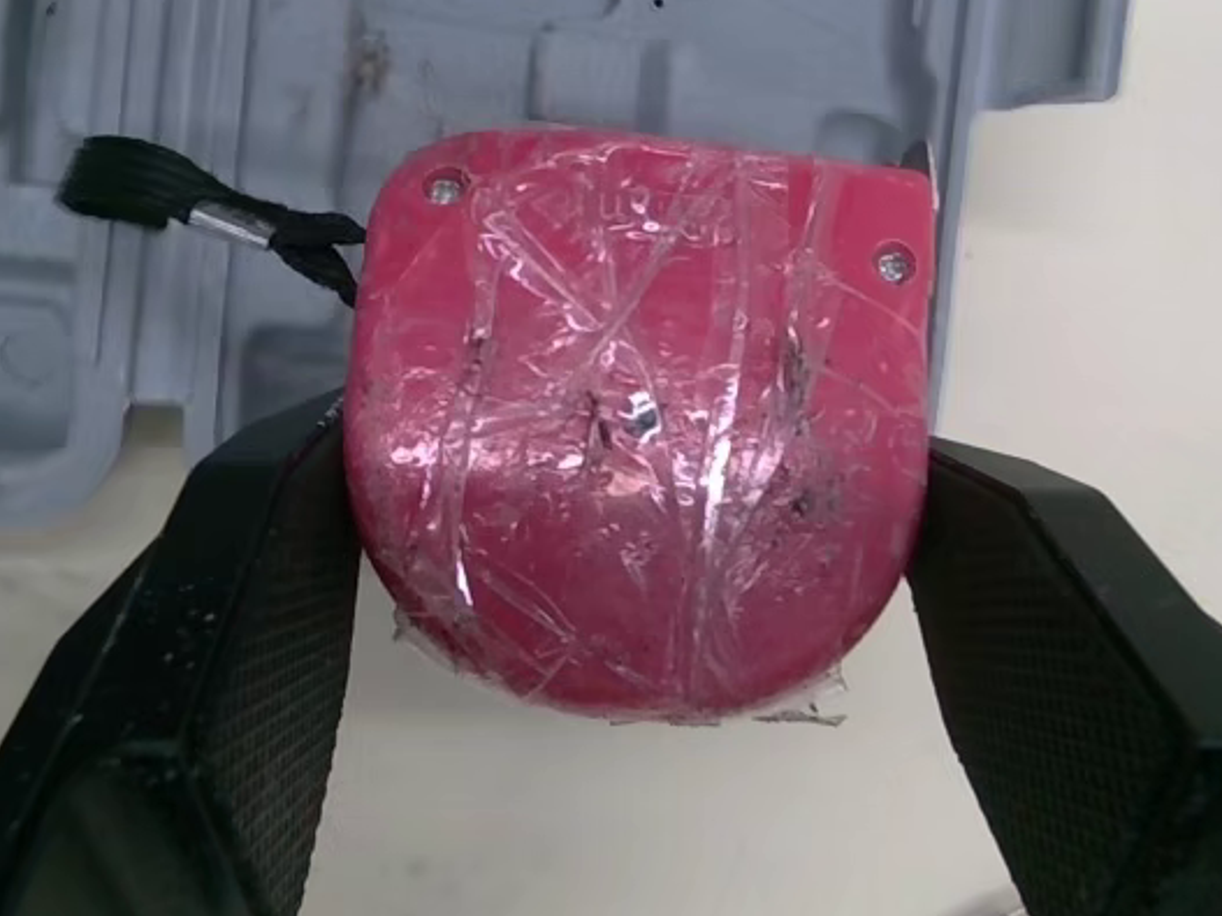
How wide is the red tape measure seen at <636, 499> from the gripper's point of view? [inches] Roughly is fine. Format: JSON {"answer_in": 2}
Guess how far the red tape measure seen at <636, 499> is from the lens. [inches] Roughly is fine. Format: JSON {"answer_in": 3}
